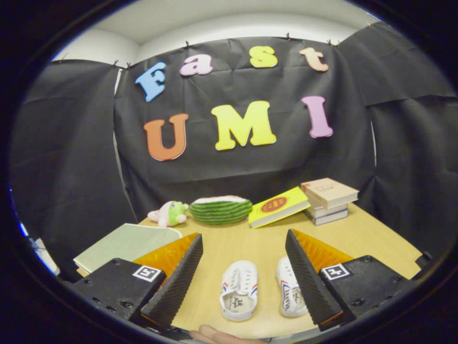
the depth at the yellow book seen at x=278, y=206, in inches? Maybe 25.8in.
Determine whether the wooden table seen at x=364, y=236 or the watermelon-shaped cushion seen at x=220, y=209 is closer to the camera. The wooden table is closest.
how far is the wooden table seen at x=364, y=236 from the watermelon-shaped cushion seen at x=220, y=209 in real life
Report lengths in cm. Looks like 60.0cm.
